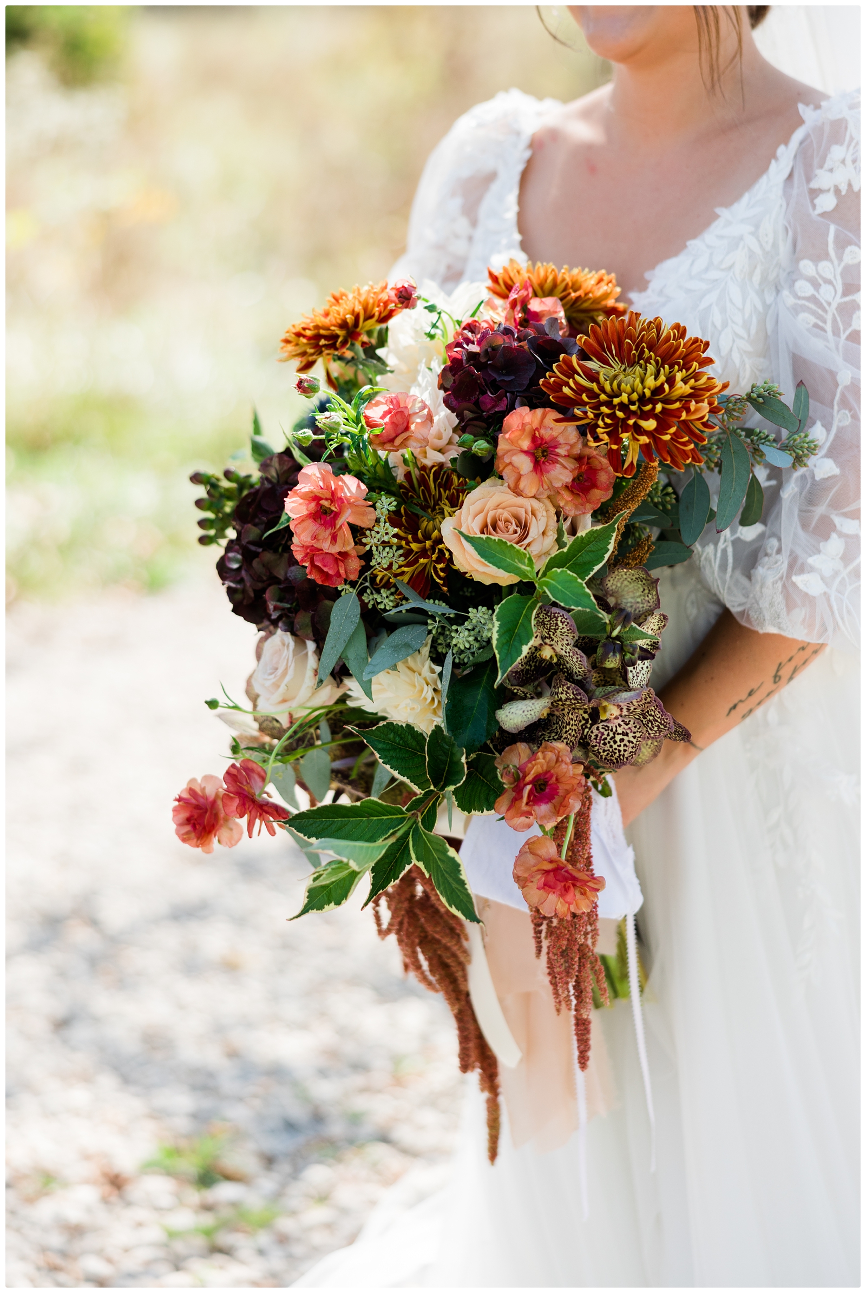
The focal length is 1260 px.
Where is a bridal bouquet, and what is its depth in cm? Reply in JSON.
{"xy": [471, 598], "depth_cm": 74.8}
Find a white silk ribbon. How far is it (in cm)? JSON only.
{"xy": [490, 1003], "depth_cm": 91.3}
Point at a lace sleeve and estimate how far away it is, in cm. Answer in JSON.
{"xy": [827, 360], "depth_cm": 82.5}
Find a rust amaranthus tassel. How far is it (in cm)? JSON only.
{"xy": [443, 972], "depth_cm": 87.0}
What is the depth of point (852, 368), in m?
0.814
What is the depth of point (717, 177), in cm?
90.5
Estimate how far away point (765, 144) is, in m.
0.885
